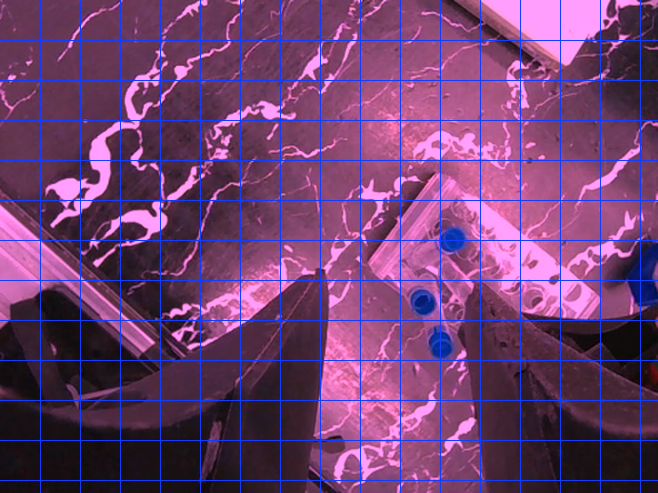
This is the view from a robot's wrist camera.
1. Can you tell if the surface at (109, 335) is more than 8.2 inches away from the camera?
yes
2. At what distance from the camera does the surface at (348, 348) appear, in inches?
around 15.8 inches
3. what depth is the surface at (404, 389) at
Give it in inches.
around 16.2 inches
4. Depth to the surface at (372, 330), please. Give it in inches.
around 15.8 inches
